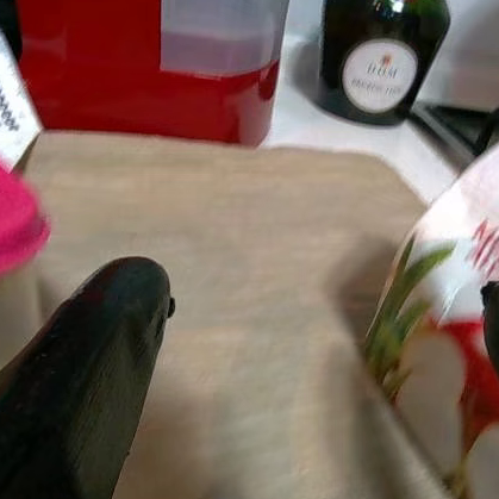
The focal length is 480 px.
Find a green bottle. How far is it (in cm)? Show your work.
Pixel: (386, 11)
Edge pixels: (322, 39), (438, 46)
Apparent size = √((438 − 322)² + (46 − 39)²) = 116 px
Real size ≈ 9.2 cm
Distance = focal length × real size / apparent size = 480 × 9.2 / 116 = 38.1 cm
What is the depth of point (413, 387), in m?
0.146
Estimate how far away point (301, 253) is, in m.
0.222
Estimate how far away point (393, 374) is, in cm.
15.5
